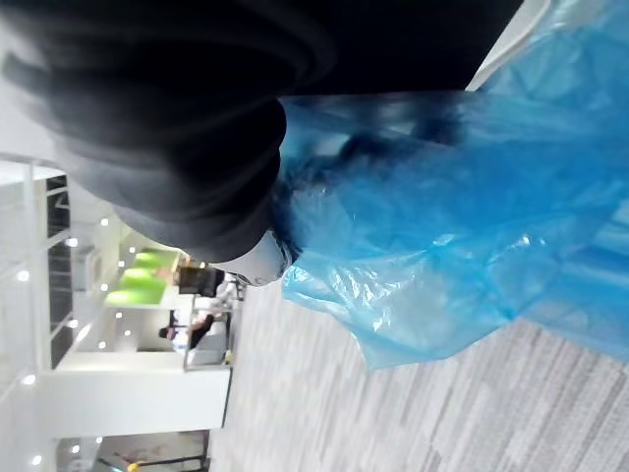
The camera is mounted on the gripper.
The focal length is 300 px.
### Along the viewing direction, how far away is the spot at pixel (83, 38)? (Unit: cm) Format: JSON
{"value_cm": 6.8}

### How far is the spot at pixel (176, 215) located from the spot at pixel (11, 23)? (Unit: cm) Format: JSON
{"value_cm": 7.0}

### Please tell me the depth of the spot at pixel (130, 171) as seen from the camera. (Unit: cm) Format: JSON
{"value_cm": 10.0}

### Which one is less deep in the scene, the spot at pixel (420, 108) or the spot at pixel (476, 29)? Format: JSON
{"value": "spot at pixel (476, 29)"}

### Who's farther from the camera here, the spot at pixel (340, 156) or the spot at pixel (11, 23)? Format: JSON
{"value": "spot at pixel (340, 156)"}

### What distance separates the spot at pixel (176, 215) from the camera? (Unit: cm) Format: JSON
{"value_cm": 12.0}

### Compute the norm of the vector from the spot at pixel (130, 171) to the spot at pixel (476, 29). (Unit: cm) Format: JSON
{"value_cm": 12.0}

